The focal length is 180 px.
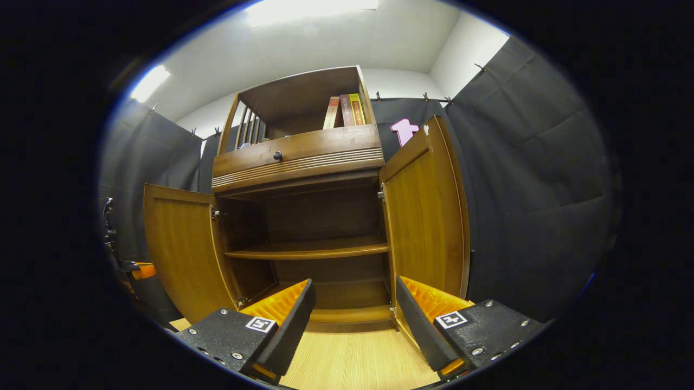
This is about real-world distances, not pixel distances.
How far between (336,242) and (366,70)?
2.664 metres

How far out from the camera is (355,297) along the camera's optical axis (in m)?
0.676

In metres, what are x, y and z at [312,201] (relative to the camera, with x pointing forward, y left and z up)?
(0.864, 0.186, -0.015)

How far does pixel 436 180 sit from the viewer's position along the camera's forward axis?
0.196 meters

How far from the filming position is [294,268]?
2.833 feet

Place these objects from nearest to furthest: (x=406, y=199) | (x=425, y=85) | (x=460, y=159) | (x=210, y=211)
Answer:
(x=406, y=199)
(x=210, y=211)
(x=460, y=159)
(x=425, y=85)

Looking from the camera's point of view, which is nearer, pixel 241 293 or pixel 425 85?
pixel 241 293

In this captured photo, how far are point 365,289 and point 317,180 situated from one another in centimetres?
65.6

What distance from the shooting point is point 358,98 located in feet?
2.174

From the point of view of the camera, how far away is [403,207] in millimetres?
331

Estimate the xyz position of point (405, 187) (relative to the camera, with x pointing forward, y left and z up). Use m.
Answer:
(0.311, -0.105, 0.026)

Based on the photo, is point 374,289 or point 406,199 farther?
point 374,289

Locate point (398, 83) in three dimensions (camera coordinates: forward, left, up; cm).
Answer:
(185.3, -69.3, 184.7)

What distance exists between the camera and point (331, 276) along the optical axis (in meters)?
0.869

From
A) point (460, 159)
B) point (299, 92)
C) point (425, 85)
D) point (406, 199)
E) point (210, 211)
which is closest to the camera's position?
point (406, 199)

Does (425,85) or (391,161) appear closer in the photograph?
(391,161)

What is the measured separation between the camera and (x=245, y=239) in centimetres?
63.1

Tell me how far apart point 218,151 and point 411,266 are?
2.386 ft

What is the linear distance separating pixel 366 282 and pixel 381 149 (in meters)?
0.761

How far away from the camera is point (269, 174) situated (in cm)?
45.1

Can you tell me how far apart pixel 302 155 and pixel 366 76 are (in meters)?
2.334

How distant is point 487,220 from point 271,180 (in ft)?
3.888

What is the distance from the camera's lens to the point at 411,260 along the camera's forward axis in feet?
1.011
